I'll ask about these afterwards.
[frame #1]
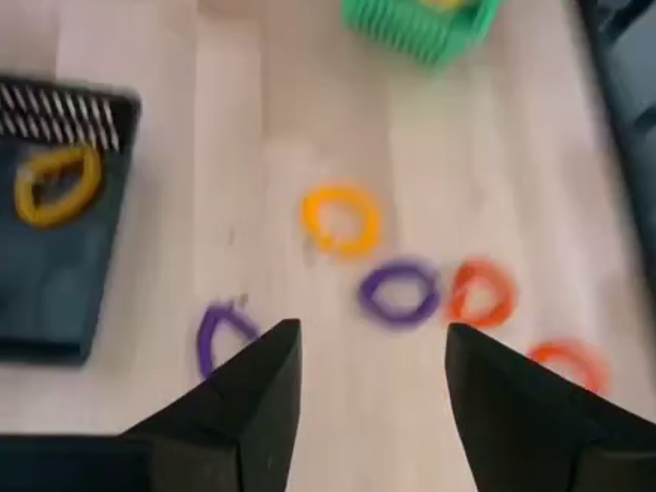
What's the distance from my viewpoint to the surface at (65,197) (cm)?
30.8

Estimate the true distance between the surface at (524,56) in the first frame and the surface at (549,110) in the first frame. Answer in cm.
5.6

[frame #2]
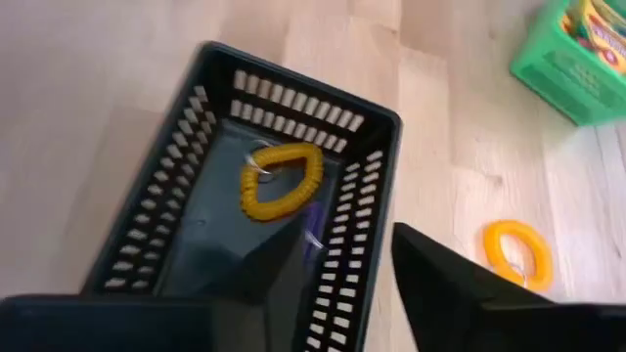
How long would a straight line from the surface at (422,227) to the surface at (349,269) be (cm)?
8.8

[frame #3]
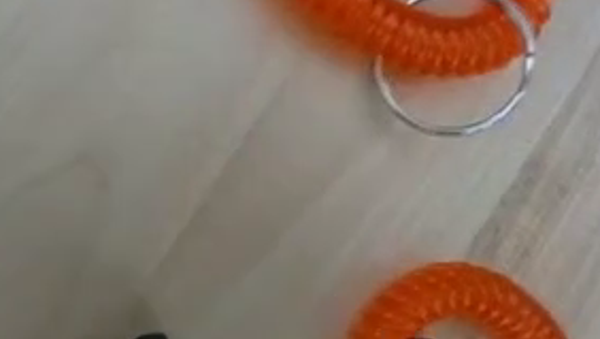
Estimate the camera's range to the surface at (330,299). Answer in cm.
11.6

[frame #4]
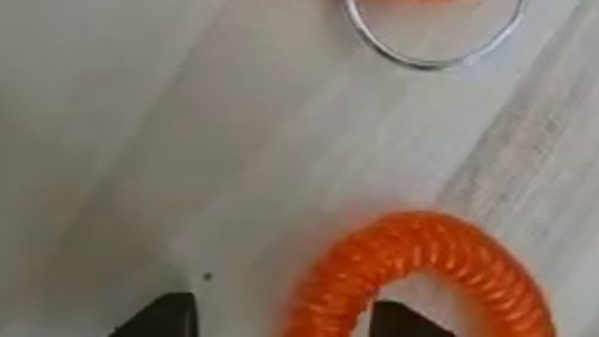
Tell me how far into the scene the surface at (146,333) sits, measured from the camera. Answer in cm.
8.9

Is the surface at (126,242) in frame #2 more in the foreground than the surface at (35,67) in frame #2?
yes

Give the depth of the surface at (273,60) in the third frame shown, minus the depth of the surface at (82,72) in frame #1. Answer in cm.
-23.0

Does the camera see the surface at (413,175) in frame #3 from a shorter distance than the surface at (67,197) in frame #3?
no

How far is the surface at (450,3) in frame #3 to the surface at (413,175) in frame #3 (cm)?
2.9

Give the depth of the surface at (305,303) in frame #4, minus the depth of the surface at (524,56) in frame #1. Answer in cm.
-31.6

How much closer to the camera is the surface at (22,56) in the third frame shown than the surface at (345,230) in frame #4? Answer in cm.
2.4

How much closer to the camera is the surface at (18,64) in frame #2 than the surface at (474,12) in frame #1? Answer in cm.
20.6

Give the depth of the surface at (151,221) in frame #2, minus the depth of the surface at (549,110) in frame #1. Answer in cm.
-26.7

